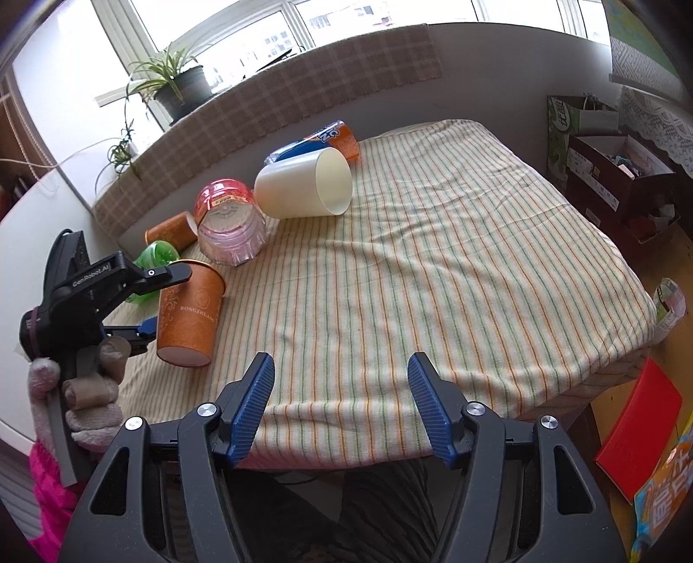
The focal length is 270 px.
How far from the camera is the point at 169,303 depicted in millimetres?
199

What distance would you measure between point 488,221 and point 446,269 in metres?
0.066

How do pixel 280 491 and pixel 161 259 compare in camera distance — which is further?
pixel 280 491

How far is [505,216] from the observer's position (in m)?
0.197

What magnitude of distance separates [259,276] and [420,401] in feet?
0.717

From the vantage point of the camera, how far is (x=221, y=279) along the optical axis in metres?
0.255

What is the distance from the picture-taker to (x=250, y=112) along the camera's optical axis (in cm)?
41.5

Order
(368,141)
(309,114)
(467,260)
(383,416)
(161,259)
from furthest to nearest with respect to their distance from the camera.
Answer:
(309,114), (368,141), (161,259), (467,260), (383,416)

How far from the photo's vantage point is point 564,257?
0.503 ft

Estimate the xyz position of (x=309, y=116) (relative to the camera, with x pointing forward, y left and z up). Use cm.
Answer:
(43.9, 6.1, 33.3)

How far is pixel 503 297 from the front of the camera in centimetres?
15.7

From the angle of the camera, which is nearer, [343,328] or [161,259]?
[343,328]

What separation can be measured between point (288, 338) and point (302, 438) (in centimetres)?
8.1

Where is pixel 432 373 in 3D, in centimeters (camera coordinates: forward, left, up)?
(9.6, -3.5, -3.3)

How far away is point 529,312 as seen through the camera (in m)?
0.143

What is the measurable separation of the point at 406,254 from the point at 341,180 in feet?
0.394

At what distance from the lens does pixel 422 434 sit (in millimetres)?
128

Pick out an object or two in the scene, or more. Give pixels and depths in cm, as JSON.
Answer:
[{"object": "blue-and-orange bottle", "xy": [329, 141], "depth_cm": 31.9}, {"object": "striped cloth-covered bench", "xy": [433, 282], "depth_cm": 18.5}, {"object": "white plastic cup", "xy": [303, 189], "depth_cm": 24.6}]
